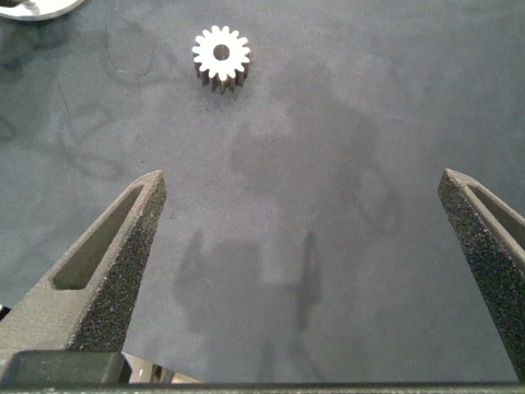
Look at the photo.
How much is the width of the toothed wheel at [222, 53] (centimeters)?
around 4.7 centimeters
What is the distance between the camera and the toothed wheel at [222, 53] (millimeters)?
around 321 millimeters
